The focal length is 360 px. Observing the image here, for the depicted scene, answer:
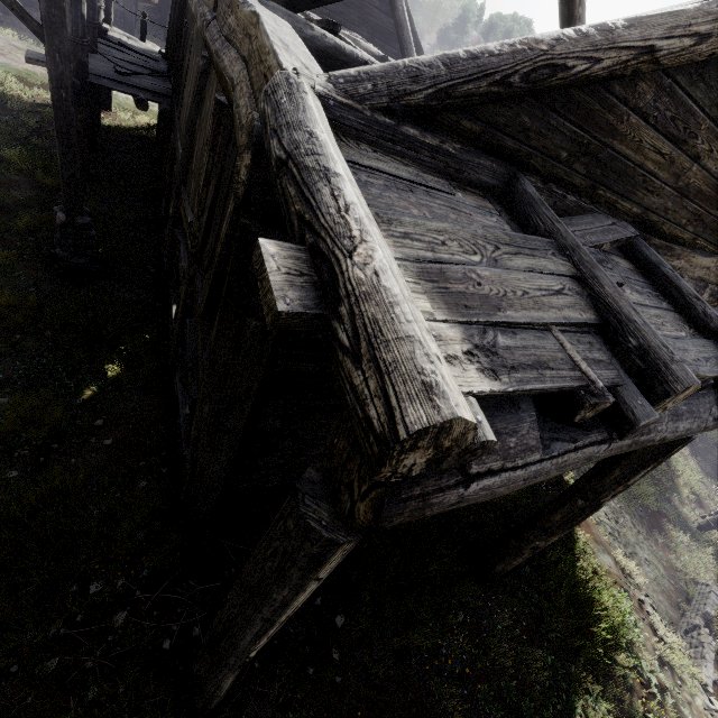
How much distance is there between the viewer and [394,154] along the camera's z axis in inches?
106

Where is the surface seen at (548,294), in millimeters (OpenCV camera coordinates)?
(1281, -437, 2434)

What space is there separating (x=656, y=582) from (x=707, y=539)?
18.6ft

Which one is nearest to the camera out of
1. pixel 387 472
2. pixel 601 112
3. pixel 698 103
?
pixel 387 472

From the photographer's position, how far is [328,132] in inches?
82.0

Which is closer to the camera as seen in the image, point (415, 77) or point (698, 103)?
point (415, 77)

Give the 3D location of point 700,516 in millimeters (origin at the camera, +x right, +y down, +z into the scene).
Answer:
(14772, 6816, 15523)

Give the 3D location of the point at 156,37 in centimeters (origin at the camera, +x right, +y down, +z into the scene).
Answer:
(-1314, -2086, 2330)

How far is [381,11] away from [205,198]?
1394cm

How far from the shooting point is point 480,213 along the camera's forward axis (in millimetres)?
2902

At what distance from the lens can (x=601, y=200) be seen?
415cm

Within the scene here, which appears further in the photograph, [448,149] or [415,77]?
[448,149]

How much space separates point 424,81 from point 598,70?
143cm

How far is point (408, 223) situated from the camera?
2188mm

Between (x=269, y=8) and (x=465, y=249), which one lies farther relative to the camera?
(x=269, y=8)

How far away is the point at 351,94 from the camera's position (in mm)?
2443

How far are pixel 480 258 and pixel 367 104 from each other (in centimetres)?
135

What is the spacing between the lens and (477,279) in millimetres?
2119

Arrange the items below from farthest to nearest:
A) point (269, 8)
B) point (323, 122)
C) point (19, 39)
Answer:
point (19, 39) → point (269, 8) → point (323, 122)

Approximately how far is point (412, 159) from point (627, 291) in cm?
253

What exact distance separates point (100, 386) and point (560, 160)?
23.6ft

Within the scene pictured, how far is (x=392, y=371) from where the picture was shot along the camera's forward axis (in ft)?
4.13

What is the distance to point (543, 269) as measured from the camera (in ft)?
8.50
